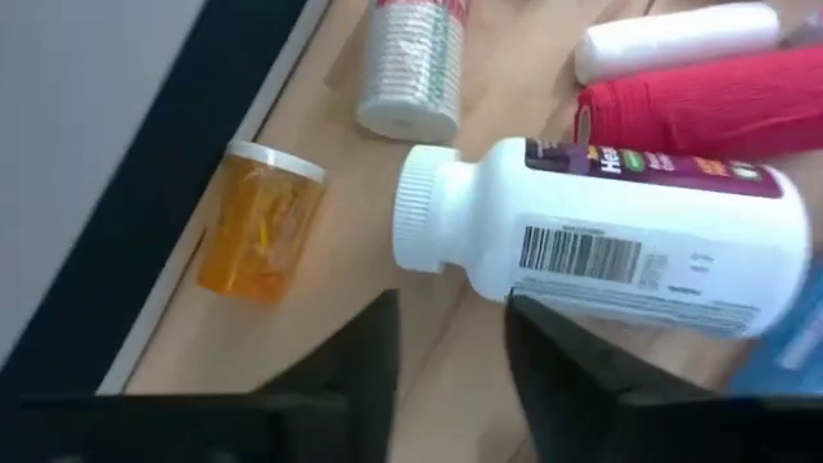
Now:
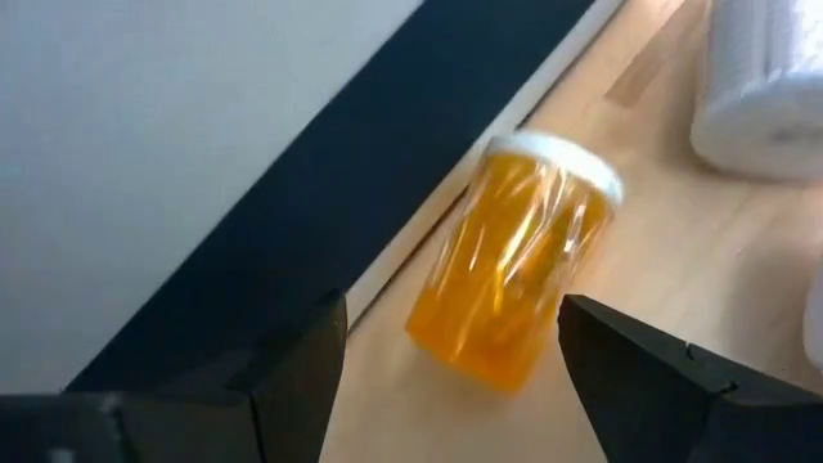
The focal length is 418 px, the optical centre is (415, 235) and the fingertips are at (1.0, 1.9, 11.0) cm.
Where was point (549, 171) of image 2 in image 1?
[263, 168]
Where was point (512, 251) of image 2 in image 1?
[254, 214]
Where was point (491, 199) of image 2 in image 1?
[233, 188]
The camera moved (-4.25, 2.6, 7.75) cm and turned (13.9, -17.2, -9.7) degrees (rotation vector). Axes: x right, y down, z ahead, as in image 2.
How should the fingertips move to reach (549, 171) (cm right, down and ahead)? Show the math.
In image 1: (263, 168)
Lens distortion: small
With the camera's turn undone = (263, 168) rotated by (-13.9, 17.2, 9.7) degrees = (400, 259)
Shift in x = 400 - 549 = -149 px
Pixels from centre = 400 - 415 = -15 px
Depth = (focal length * move right - pixels from centre * move ahead) / shift = (418 * (-4.25) - (-15) * 7.75) / (-149) = (-1776.5 - (-116.25)) / (-149) = -1660.25 / (-149) = 11.1 cm
Right of the camera = (x - centre x) * depth / focal length = (549 - 415) * 11.1 / 418 = 3.6 cm
Down from the camera = (y - centre y) * depth / focal length = (171 - 235) * 11.1 / 418 = -1.7 cm
Offset = (right, down, depth) - fingertips = (3.6, -1.7, 11.1) - (1.0, 1.9, 11.0) = (2.6, -3.6, 0.1) cm
Between the fingers? no
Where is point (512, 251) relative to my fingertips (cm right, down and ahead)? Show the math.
In image 1: (254, 214)
Lens distortion: small
With the camera's turn undone = (254, 214) rotated by (-13.9, 17.2, 9.7) degrees = (383, 299)
Shift in x = 383 - 512 = -129 px
Pixels from centre = 383 - 415 = -32 px
Depth = (focal length * move right - pixels from centre * move ahead) / shift = (418 * (-4.25) - (-32) * 7.75) / (-129) = (-1776.5 - (-248)) / (-129) = -1528.5 / (-129) = 11.8 cm
Right of the camera = (x - centre x) * depth / focal length = (512 - 415) * 11.8 / 418 = 2.7 cm
Down from the camera = (y - centre y) * depth / focal length = (251 - 235) * 11.8 / 418 = 0.5 cm
Offset = (right, down, depth) - fingertips = (2.7, 0.5, 11.8) - (1.0, 1.9, 11.0) = (1.7, -1.4, 0.8) cm
Between the fingers? maybe
